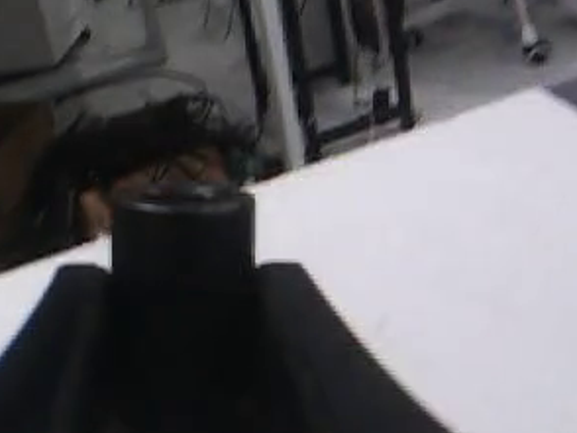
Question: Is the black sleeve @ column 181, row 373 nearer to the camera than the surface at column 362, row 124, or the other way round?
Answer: the black sleeve @ column 181, row 373

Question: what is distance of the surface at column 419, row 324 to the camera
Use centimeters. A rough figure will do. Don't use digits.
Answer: fifty-eight centimetres

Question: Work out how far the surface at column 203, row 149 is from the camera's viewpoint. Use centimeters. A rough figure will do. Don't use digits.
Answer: two hundred centimetres

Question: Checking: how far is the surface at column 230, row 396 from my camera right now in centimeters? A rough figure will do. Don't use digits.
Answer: eleven centimetres

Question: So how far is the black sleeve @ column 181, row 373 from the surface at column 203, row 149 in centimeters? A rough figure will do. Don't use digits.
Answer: one hundred ninety centimetres

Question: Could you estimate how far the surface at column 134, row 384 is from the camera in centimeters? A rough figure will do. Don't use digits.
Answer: eleven centimetres

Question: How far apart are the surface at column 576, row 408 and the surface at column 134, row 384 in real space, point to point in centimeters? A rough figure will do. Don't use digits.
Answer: forty-four centimetres

